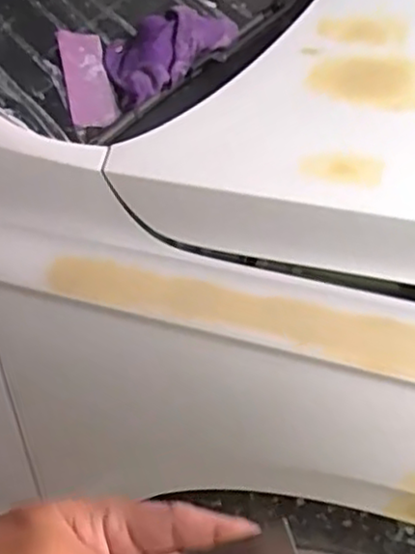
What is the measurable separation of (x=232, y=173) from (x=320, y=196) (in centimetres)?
9.4

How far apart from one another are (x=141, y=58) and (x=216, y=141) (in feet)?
0.65

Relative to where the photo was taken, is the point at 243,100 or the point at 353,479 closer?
the point at 353,479

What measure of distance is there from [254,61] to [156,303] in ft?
1.21

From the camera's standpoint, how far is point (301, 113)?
32.07 inches

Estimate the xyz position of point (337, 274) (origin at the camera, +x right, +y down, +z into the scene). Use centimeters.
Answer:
(13.2, -0.3, 73.4)

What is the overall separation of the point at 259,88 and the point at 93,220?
0.28 metres

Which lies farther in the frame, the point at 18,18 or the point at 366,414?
the point at 18,18

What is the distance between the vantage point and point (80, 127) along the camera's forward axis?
0.83 meters

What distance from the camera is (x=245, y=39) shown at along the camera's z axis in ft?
3.28

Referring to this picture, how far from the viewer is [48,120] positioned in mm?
815

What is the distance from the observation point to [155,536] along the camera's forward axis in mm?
310

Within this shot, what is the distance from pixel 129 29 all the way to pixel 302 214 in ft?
1.30

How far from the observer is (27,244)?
0.77 meters

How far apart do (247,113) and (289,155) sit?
9.5 centimetres

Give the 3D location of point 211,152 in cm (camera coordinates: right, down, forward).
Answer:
(0.4, -13.4, 75.1)

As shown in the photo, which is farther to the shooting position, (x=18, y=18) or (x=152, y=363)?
(x=18, y=18)

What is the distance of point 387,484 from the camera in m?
0.75

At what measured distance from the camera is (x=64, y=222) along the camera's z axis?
2.509 feet

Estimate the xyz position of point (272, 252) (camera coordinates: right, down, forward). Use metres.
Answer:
(0.068, -0.026, 0.745)

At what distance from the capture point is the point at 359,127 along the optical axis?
0.79 metres
